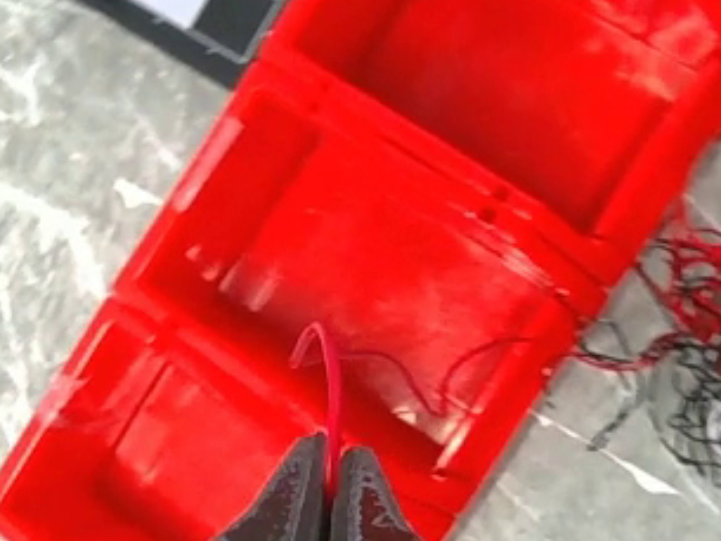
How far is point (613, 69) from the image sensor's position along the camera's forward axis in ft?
1.461

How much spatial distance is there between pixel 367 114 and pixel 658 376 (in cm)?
17.9

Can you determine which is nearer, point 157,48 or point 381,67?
point 381,67

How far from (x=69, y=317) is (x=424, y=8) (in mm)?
246

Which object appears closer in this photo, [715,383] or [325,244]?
[715,383]

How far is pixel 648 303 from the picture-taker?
1.408ft

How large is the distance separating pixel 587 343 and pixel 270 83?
18.7 centimetres

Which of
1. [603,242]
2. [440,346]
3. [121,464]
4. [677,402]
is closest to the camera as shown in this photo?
[603,242]

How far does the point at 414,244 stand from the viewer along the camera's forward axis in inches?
17.98

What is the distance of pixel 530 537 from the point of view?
0.429 meters

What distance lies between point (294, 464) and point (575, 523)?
1.087 ft

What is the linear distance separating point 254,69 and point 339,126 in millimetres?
45

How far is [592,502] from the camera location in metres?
0.424

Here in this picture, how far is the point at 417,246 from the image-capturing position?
0.456 m

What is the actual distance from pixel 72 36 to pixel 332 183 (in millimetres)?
175

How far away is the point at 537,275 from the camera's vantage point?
0.395 m

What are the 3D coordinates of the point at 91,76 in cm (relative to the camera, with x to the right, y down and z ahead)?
(-14.6, -10.5, 51.5)

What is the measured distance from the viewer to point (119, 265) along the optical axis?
49.8 centimetres

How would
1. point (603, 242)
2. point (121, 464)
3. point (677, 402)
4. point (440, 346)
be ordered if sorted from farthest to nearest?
point (121, 464)
point (440, 346)
point (677, 402)
point (603, 242)

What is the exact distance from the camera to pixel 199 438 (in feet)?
1.550

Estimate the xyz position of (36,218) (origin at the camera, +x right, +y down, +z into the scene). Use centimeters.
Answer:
(-17.7, -2.8, 51.3)

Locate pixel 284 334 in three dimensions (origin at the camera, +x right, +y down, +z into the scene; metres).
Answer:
(-0.038, 0.033, 0.467)

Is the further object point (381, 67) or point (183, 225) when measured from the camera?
point (381, 67)
